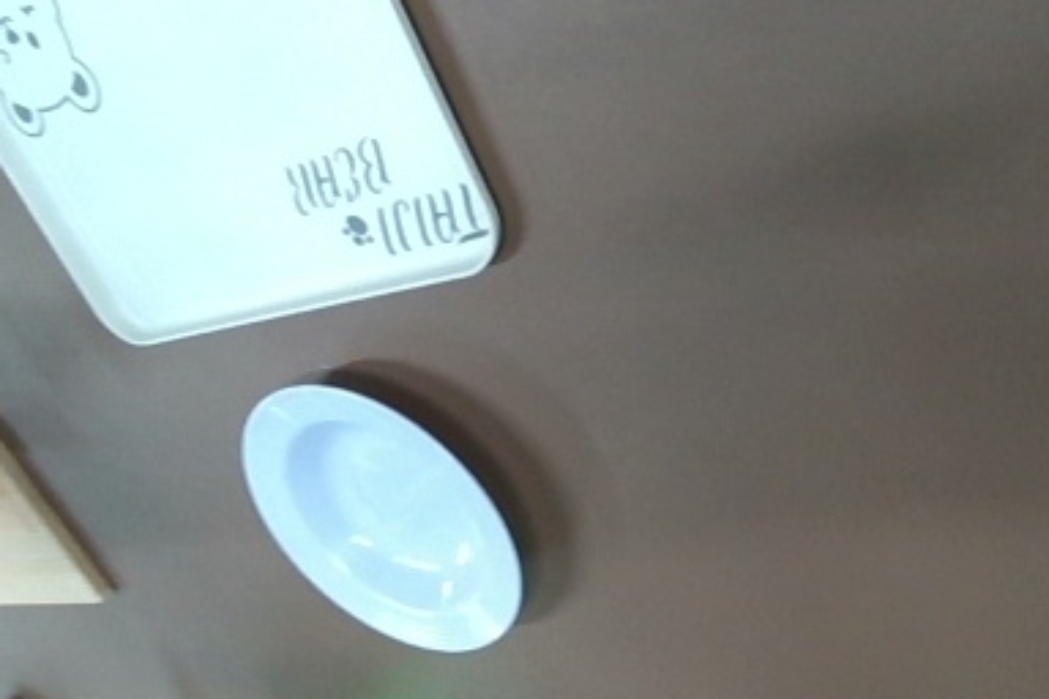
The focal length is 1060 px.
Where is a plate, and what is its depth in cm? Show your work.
Position in the image: (378, 514)
Endpoints: (263, 400), (499, 635)
Apparent size = sqrt((499 - 263)^2 + (635 - 400)^2) = 333 px
True size: about 21.6 cm
Distance = focal length * true size / apparent size = 1060 * 21.6 / 333 = 68.8 cm
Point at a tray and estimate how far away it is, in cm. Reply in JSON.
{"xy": [176, 45], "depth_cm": 59.3}
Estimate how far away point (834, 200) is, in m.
0.473
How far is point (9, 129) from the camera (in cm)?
69.6
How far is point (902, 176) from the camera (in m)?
0.454
